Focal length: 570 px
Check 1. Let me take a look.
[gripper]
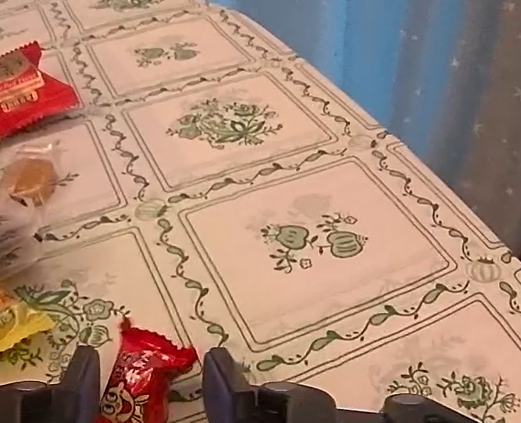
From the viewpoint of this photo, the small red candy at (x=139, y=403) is 15.5 cm away.
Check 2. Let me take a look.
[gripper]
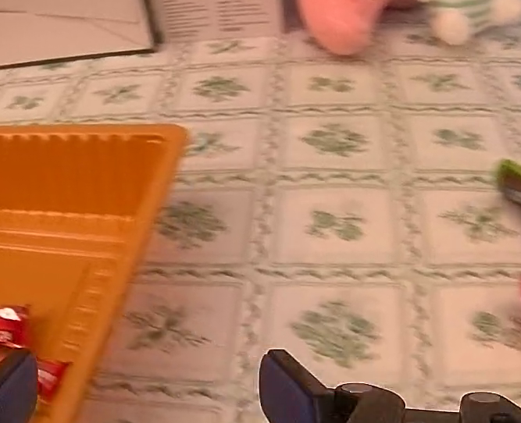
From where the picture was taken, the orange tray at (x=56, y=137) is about 39.8 cm away.
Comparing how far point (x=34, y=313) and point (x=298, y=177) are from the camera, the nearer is point (x=34, y=313).
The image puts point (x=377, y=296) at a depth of 35.0 cm.
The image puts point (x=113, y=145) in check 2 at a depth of 39.3 cm.
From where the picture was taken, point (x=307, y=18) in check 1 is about 85.0 cm away.
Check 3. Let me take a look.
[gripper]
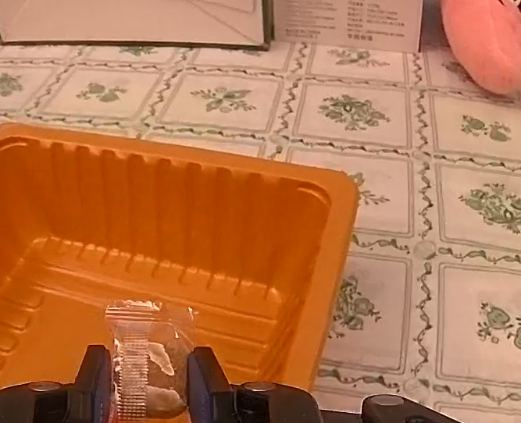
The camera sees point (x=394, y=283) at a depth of 31.9 cm.
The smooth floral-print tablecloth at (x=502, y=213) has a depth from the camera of 35.3 cm.
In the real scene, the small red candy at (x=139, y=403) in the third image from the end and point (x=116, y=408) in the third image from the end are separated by 0.7 cm, point to point.
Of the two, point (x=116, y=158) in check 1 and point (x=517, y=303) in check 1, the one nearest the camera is point (x=517, y=303) in check 1.
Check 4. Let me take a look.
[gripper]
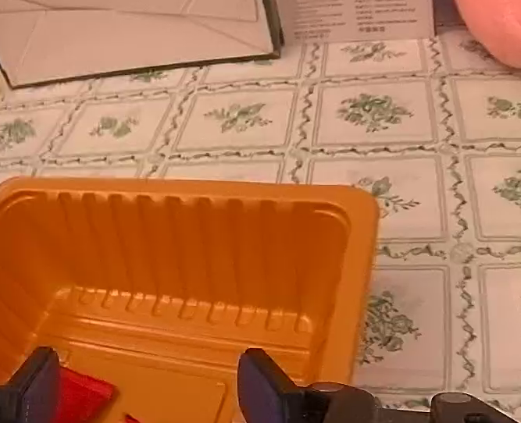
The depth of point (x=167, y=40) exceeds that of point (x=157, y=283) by 16.9 cm.
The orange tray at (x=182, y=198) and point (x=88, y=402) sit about 11.2 cm from each other.
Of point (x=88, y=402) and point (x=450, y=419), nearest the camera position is point (x=450, y=419).
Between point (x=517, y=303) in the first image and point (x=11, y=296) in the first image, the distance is 18.0 cm.
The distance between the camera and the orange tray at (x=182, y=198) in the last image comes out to 28.5 cm.
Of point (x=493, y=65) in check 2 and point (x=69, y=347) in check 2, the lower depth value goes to point (x=69, y=347) in check 2.
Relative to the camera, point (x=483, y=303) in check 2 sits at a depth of 33.8 cm.
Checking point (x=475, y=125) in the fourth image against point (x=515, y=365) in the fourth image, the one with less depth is point (x=515, y=365) in the fourth image.
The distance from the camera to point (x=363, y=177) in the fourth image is 36.1 cm.
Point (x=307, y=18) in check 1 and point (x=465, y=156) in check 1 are 47.2 cm apart.
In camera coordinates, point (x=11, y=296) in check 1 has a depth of 18.5 cm.
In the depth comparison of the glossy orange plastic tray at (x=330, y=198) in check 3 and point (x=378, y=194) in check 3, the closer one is the glossy orange plastic tray at (x=330, y=198) in check 3.
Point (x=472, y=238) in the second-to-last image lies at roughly 33.9 cm from the camera.
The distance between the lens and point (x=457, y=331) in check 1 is 19.1 cm.
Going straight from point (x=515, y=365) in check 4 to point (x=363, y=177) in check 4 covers 15.3 cm.
